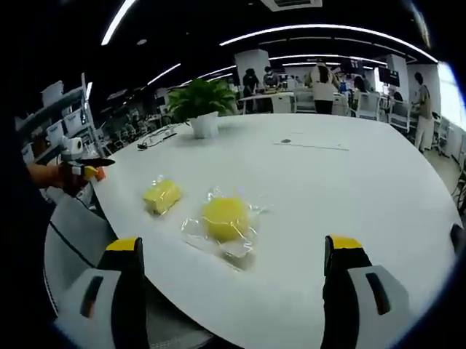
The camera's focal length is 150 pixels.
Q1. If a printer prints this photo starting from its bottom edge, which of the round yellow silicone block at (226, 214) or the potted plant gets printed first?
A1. The round yellow silicone block

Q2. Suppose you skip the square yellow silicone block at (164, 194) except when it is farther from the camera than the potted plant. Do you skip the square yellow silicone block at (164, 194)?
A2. Yes

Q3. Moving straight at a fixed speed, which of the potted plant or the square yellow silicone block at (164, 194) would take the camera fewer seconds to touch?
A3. The square yellow silicone block

